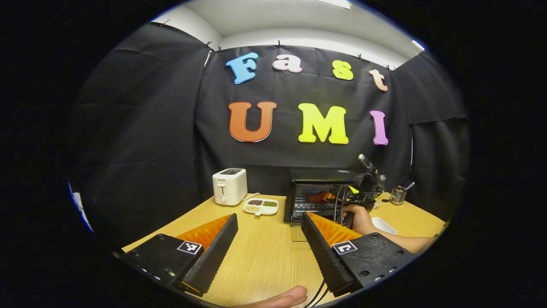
- pixel (166,161)-pixel (386,173) closer to camera: pixel (166,161)
- pixel (209,87)-pixel (177,202) closer to camera: pixel (177,202)
- pixel (325,76)-pixel (317,173) closer to camera: pixel (317,173)
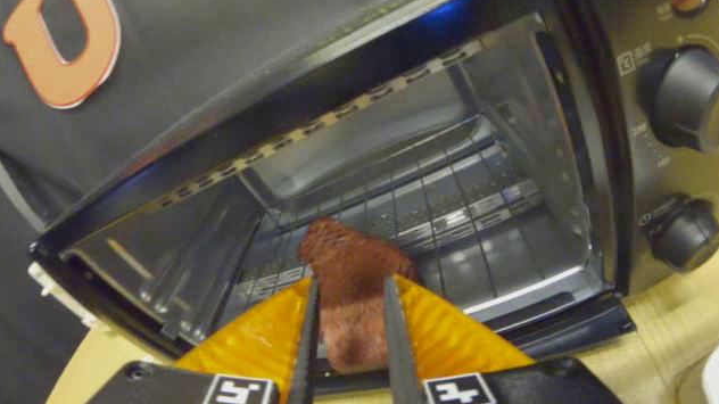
- pixel (217,158)-pixel (158,315) closer to camera: pixel (217,158)
- pixel (282,205)-pixel (226,129) closer to camera: pixel (226,129)
- pixel (145,51)-pixel (562,318) closer to camera: pixel (562,318)
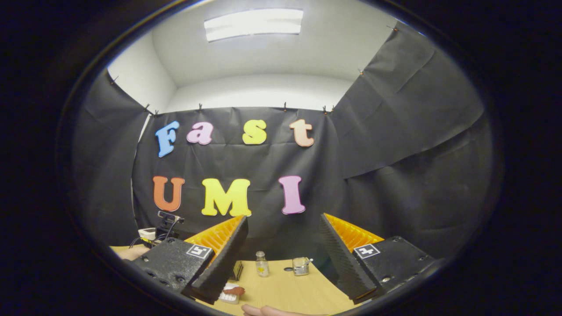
- pixel (247,60)-pixel (175,187) closer to camera: pixel (175,187)
- pixel (340,138)-pixel (340,61) closer to camera: pixel (340,138)
- pixel (253,247)-pixel (377,77) closer to camera: pixel (377,77)
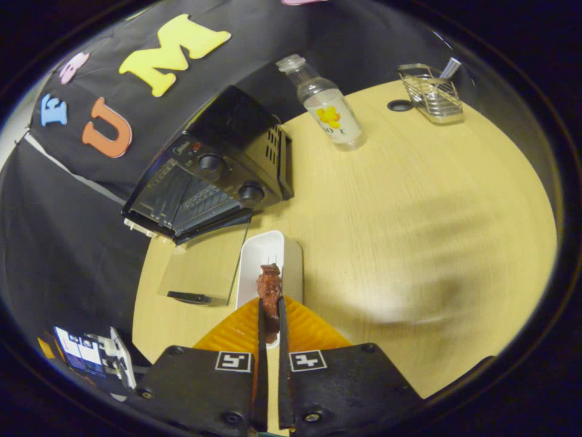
- pixel (386,119)-pixel (293,121) closer to camera: pixel (386,119)
- pixel (362,139)-pixel (335,152) closer to camera: pixel (362,139)
- pixel (263,343)-pixel (260,159) closer to camera: pixel (263,343)
